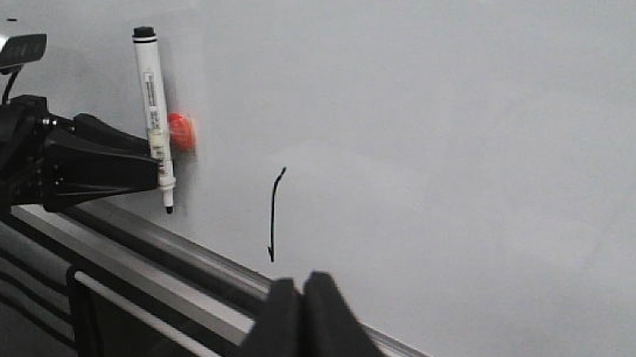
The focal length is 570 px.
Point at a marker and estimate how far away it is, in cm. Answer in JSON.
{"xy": [145, 40], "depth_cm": 37.4}
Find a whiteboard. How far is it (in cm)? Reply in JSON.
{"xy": [448, 63], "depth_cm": 27.1}
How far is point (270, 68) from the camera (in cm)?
34.2
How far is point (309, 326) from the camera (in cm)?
9.1
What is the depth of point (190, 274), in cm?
46.6
